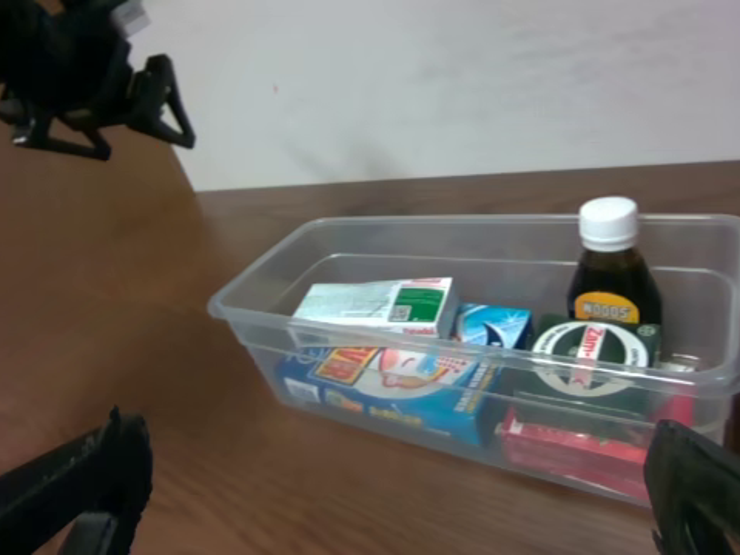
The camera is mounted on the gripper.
<question>To grab the white cap seen at 609,213, do I steer left or right?
A. left
B. right</question>
<answer>B</answer>
<question>To grab the bottle seen at 612,295, do I steer left or right?
A. left
B. right</question>
<answer>B</answer>
<question>To grab the container seen at 506,255, do I steer left or right?
A. right
B. left</question>
<answer>A</answer>
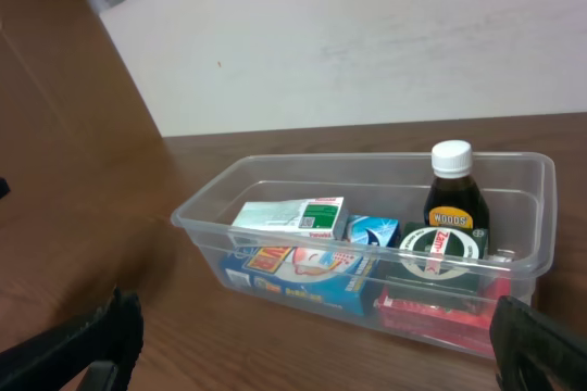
<question>To grab the white cap seen at 451,153, do I steer left or right?
A. left
B. right</question>
<answer>B</answer>
<question>To grab the container seen at 381,180, do I steer left or right?
A. left
B. right</question>
<answer>B</answer>
<question>To grab the bottle seen at 456,210, do I steer left or right?
A. left
B. right</question>
<answer>B</answer>
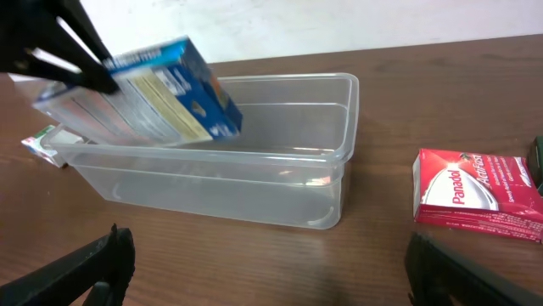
<question>To grab the red ActiFast box seen at 478,195, do I steer left or right?
A. left
B. right</question>
<answer>B</answer>
